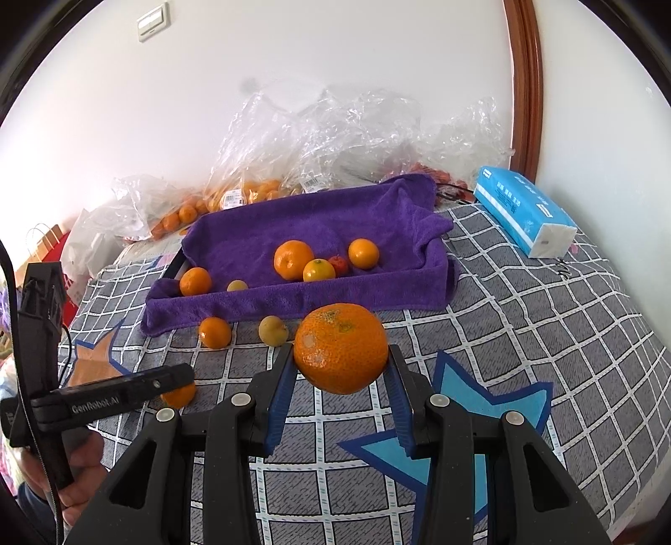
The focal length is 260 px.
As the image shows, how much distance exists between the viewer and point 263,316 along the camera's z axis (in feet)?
0.794

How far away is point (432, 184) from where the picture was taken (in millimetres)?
359

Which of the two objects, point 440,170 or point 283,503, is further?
point 440,170

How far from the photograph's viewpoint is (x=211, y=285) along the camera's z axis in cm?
28.1

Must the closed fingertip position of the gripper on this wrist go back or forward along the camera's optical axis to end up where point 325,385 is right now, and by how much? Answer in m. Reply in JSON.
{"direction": "back", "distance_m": 0.030}

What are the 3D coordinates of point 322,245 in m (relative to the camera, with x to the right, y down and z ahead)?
(-0.023, -0.049, 0.318)

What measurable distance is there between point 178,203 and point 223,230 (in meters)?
0.180

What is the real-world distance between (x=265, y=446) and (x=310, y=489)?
10.5cm

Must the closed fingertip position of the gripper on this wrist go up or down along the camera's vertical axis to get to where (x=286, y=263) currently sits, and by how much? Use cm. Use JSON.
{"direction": "up", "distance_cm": 5.9}

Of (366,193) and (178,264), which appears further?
(366,193)

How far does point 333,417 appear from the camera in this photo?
0.169 metres

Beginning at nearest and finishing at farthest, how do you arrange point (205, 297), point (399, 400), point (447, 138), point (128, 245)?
point (399, 400), point (205, 297), point (447, 138), point (128, 245)

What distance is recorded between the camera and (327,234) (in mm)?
335

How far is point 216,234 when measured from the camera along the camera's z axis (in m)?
0.372

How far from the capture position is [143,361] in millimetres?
217

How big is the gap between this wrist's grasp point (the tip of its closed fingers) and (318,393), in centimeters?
7.5

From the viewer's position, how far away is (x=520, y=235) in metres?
0.262

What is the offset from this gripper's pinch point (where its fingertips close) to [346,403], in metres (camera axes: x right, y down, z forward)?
(0.003, 0.050, 0.047)

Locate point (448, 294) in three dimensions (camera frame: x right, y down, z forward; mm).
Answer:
(104, 8, 236)

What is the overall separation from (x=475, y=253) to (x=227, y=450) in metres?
0.309

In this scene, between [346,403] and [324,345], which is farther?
[346,403]

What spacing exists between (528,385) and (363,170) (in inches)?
14.56

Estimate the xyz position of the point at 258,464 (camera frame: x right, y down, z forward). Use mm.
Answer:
(-56, 123, 140)

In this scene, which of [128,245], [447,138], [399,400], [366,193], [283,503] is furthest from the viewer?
[128,245]

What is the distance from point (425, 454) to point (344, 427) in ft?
0.368

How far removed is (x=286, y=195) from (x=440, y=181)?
26.0 centimetres

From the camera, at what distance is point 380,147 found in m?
0.348
